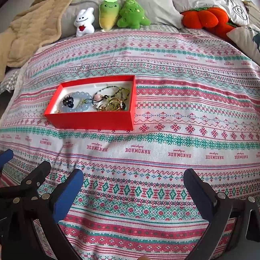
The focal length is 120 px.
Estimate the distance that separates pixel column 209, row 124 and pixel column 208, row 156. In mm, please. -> 69 millimetres
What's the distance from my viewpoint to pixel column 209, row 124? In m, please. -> 0.209 metres
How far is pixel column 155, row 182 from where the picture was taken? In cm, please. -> 18.0 centimetres
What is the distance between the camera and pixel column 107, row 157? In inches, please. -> 8.1 inches
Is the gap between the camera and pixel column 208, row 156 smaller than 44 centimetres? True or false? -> true
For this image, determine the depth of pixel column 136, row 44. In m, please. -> 0.348 metres
